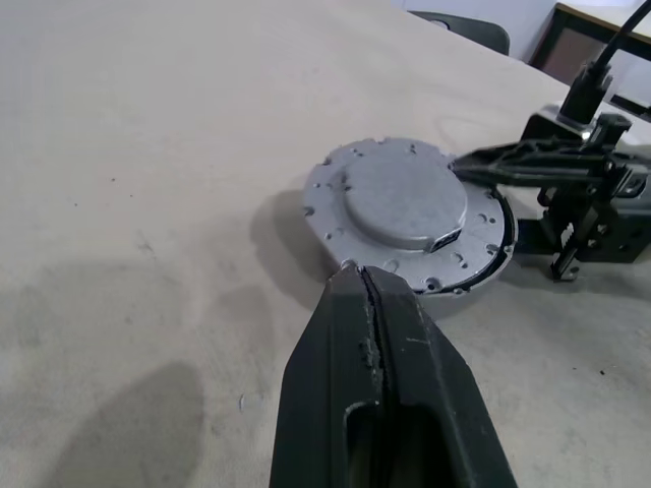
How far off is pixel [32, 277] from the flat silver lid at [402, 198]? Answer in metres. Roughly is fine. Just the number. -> 0.16
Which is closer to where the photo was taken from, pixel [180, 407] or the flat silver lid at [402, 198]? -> pixel [180, 407]
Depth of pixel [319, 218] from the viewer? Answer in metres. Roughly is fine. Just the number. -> 0.18
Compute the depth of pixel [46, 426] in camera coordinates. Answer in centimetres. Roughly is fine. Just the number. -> 13
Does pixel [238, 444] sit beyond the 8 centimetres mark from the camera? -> Yes.
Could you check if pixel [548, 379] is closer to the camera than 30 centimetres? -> Yes.
